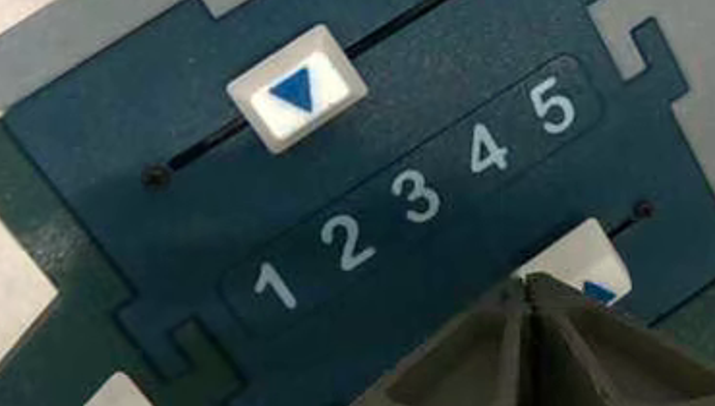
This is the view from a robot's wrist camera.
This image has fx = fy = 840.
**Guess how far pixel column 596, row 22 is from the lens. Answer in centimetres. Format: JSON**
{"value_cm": 15.0}

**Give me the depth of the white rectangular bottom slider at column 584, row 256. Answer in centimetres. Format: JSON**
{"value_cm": 15.8}

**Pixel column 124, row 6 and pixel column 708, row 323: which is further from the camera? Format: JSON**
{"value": "pixel column 708, row 323"}

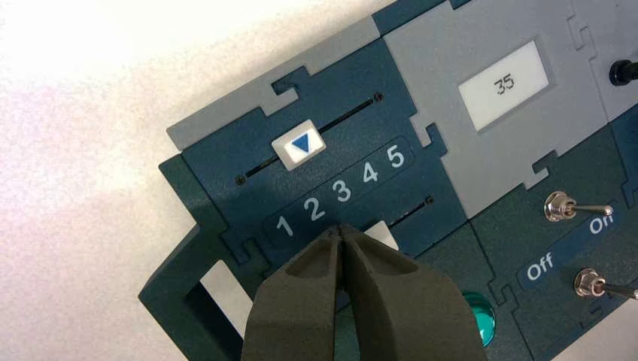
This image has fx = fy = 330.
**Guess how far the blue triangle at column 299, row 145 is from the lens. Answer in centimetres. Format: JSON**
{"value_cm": 12.6}

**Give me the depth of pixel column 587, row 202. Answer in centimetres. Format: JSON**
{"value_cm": 18.4}

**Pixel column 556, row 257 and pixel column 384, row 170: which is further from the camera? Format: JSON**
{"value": "pixel column 556, row 257"}

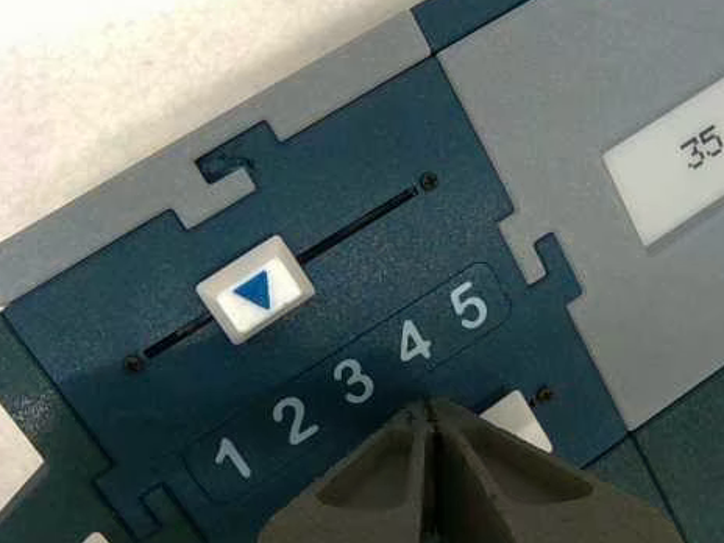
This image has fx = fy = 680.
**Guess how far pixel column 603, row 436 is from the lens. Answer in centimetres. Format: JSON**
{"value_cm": 16.0}

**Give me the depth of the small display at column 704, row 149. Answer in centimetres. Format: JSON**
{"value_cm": 16.2}

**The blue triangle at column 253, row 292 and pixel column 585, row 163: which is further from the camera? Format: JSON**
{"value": "pixel column 585, row 163"}

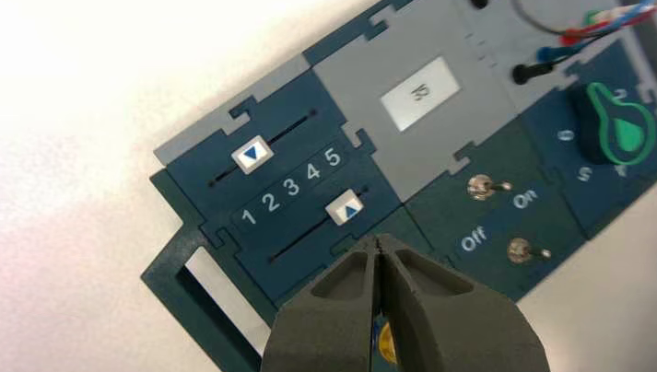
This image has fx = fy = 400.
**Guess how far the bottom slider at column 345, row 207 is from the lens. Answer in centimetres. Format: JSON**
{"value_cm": 24.2}

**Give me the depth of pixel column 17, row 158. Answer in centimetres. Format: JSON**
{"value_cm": 29.0}

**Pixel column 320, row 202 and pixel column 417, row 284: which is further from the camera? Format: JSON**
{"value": "pixel column 320, row 202"}

